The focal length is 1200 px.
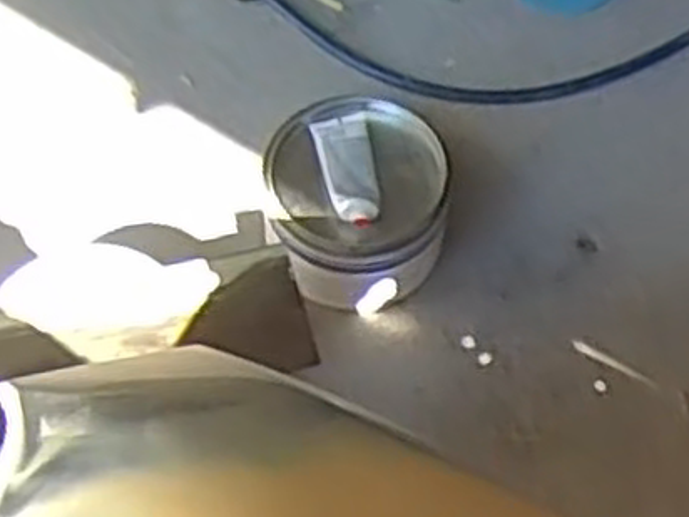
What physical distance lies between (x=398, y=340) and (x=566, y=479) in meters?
0.17

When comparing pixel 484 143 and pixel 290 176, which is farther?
pixel 484 143

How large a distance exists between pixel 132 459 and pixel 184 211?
0.71 metres

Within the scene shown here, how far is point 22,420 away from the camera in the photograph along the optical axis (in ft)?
1.18

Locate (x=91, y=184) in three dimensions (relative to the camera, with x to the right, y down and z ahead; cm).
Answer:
(-21.5, -6.3, 102.1)

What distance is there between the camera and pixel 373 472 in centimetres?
33.0

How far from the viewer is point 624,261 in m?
1.02

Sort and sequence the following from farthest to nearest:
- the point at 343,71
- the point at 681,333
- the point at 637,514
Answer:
the point at 343,71 → the point at 681,333 → the point at 637,514

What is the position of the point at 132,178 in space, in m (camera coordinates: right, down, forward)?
(-0.180, -0.069, 1.027)

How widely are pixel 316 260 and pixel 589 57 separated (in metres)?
0.37

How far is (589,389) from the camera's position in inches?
37.47

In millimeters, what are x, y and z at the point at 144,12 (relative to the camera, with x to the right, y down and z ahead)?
(-181, -222, 1081)

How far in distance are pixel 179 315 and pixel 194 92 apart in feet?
1.05

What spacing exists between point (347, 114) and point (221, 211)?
0.461 ft

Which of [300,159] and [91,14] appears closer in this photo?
[300,159]

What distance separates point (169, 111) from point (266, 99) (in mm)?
86

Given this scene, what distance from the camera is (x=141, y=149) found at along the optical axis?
1.04m

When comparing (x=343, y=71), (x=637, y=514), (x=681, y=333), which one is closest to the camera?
(x=637, y=514)

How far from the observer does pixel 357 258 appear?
0.91 metres

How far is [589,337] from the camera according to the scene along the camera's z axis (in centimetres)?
97.7

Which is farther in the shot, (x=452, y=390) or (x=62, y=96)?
(x=62, y=96)

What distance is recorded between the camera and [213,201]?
1015 millimetres

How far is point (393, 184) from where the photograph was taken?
93.2 cm
